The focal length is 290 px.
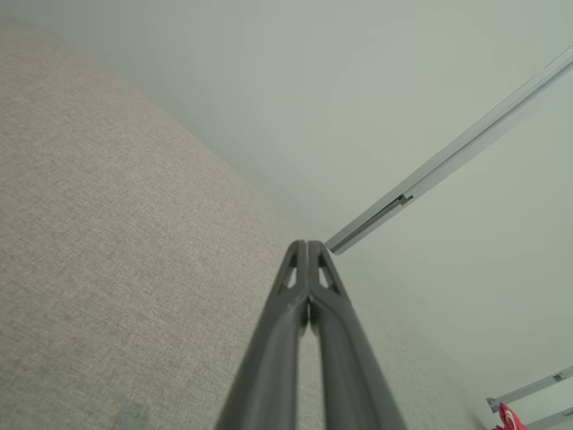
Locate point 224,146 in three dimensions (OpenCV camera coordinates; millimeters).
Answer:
(-145, -159, 696)

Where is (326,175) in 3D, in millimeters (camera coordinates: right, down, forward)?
(99, -97, 715)

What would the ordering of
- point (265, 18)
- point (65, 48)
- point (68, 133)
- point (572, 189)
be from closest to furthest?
point (68, 133) → point (65, 48) → point (265, 18) → point (572, 189)

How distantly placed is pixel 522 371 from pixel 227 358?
1157mm

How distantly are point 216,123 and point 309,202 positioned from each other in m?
0.28

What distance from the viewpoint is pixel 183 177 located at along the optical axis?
11.57 inches

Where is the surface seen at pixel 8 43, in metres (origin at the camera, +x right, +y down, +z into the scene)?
(-0.243, -0.149, 0.257)

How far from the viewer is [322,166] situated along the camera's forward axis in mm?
704

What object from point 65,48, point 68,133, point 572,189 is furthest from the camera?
point 572,189

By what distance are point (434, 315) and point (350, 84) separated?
2.320ft

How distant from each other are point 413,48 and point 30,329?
665 mm

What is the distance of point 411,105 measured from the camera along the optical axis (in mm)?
603

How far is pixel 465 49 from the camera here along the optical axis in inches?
20.92

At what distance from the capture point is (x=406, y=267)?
81.7 centimetres

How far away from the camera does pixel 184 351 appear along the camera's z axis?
18.9 cm

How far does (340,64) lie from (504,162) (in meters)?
0.45

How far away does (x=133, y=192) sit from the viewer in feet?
0.79

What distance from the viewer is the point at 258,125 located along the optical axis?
26.21 inches

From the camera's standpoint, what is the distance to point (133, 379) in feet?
0.54

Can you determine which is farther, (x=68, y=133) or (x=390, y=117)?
(x=390, y=117)

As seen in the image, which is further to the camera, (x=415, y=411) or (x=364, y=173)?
(x=364, y=173)

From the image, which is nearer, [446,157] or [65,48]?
[65,48]

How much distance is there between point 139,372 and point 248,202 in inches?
8.26
